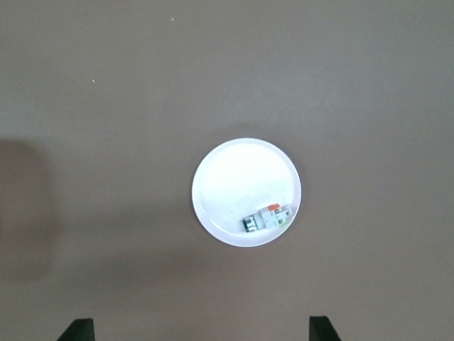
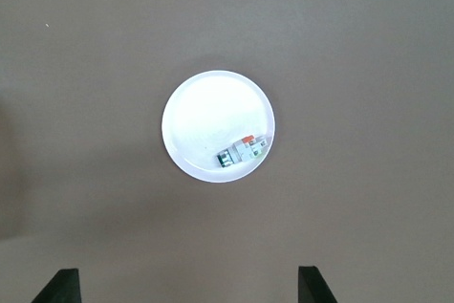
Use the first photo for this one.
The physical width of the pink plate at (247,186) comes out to 18.8 cm.
